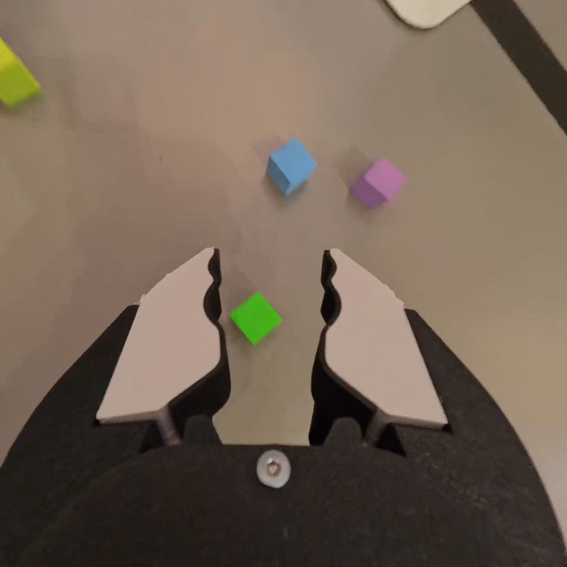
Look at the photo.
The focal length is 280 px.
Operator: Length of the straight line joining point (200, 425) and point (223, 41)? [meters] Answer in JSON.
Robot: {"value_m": 0.276}
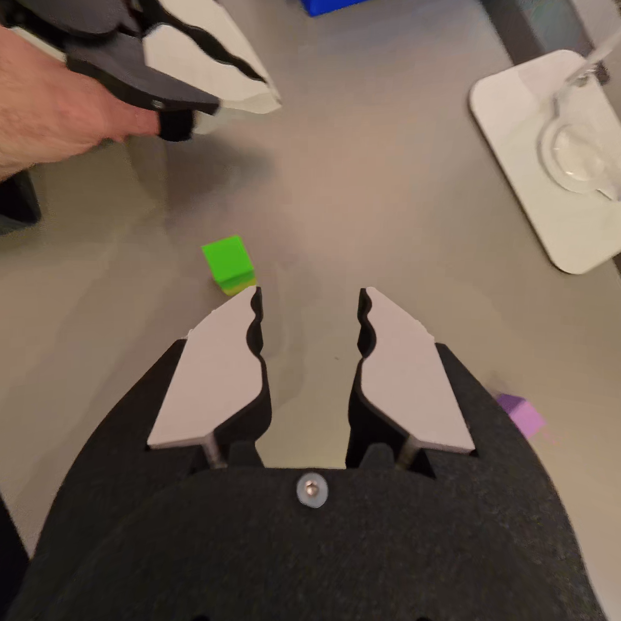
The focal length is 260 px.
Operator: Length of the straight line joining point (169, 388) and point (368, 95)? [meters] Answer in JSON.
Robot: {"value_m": 0.311}
